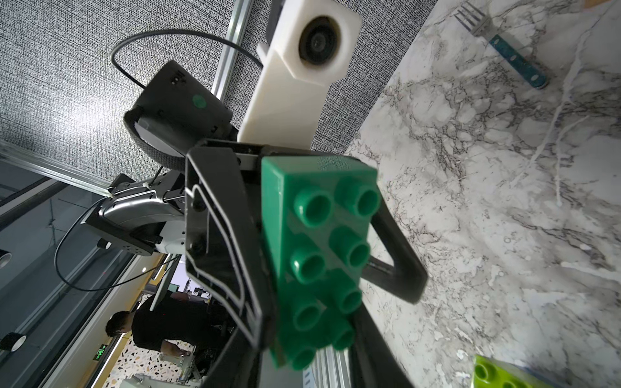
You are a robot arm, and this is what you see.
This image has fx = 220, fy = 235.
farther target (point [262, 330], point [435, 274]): point [435, 274]
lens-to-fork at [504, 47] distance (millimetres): 282
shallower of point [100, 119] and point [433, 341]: point [433, 341]
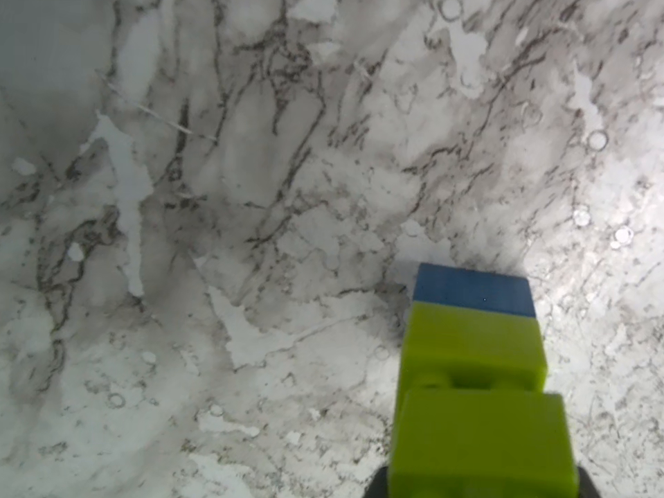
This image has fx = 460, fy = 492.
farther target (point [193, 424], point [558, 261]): point [193, 424]
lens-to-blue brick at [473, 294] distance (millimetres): 111
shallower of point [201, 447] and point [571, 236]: point [571, 236]
